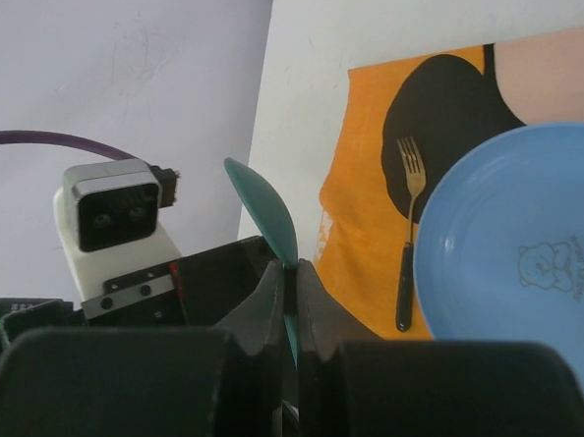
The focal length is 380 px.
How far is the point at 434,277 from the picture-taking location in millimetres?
334

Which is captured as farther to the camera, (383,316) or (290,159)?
(290,159)

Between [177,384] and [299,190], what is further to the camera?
[299,190]

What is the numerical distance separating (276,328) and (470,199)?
27.9cm

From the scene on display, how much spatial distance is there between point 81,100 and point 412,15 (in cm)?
54.7

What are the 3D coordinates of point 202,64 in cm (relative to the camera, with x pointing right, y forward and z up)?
(-17.3, 73.6, 29.7)

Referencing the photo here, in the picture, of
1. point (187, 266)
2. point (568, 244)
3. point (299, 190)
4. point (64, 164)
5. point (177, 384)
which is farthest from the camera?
point (64, 164)

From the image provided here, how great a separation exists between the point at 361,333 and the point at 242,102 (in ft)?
2.522

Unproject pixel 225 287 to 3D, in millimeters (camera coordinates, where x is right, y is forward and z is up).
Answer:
(-39, 225, -40)

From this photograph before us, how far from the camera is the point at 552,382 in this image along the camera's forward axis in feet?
0.100

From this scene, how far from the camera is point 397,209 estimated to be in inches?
15.73

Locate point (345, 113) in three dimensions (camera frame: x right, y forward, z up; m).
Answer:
(0.068, 0.489, 0.134)

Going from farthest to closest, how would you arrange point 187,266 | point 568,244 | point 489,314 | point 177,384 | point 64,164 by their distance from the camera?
point 64,164 > point 489,314 > point 568,244 > point 187,266 > point 177,384

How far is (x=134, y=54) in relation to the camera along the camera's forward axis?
67.6 cm

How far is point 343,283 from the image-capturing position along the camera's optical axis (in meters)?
0.454

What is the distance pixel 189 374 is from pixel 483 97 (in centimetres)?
36.0

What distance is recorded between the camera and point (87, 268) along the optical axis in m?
0.200

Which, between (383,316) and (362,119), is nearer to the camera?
(383,316)

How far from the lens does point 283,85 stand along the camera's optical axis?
65.5cm

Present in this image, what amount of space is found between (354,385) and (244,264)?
0.207m

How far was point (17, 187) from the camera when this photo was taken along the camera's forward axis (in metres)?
0.634

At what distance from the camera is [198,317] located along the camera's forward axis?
21.3 centimetres

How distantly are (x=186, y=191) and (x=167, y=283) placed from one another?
0.588 meters
